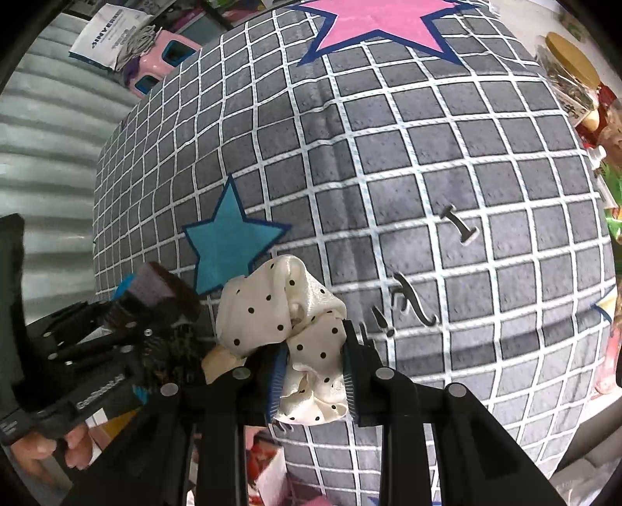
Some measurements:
Between point (135, 240) and point (279, 151), the more distant from the lens is point (135, 240).
Comparing point (414, 171) and point (273, 85), the more distant object is point (273, 85).
In terms of distance to the camera, between point (220, 286) and point (502, 241) the larger belongs to point (220, 286).
Seen from the camera, point (299, 340) lies at a depth of 9.3 centimeters.
Point (299, 340) and point (273, 85) are 24.2 centimeters apart.
The vector from point (414, 171) to point (220, 286) has a length of 19.9 centimeters.
